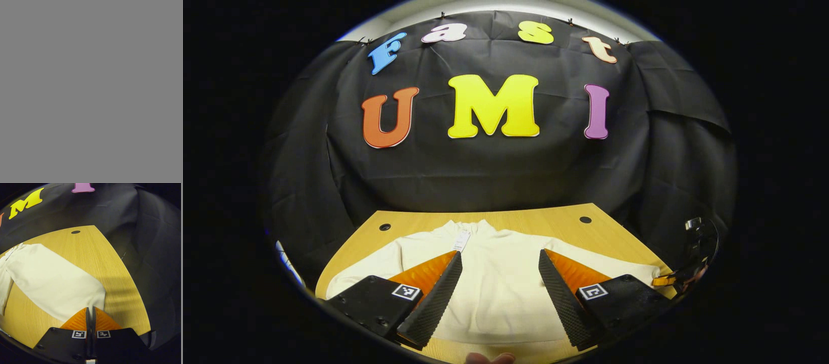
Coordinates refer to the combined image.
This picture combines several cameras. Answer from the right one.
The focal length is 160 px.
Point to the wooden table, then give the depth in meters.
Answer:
(536,219), 0.599 meters

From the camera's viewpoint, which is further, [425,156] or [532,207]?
[532,207]

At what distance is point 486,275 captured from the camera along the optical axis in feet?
1.034

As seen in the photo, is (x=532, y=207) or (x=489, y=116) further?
(x=532, y=207)

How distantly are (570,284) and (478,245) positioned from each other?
387 mm

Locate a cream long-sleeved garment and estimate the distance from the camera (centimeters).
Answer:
[496, 287], 27.8 centimeters

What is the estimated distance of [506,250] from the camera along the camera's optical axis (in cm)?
40.6

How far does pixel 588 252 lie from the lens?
15.01 inches

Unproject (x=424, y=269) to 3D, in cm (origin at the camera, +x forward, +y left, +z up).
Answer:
(9.5, 6.1, -7.2)

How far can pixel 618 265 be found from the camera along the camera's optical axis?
0.293 meters

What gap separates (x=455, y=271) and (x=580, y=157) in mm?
685

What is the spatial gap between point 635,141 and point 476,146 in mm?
812

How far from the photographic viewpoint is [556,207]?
27.27 inches

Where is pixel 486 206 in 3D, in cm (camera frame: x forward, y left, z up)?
(67.7, 8.3, -10.2)

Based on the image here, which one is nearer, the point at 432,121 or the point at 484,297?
the point at 484,297

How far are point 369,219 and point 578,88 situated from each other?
110.2cm

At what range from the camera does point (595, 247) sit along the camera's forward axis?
0.418m

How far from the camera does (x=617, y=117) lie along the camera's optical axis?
22.74 inches

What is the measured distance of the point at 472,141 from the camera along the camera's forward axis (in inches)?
22.65
